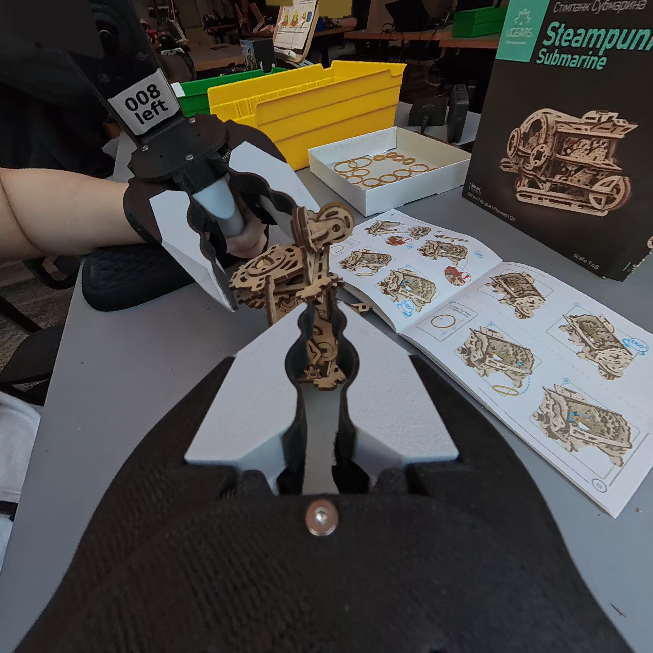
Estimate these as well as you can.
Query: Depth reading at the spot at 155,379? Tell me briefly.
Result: 0.218 m or so.
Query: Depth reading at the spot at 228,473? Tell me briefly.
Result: 0.061 m or so.
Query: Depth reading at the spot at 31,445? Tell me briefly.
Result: 0.251 m or so.
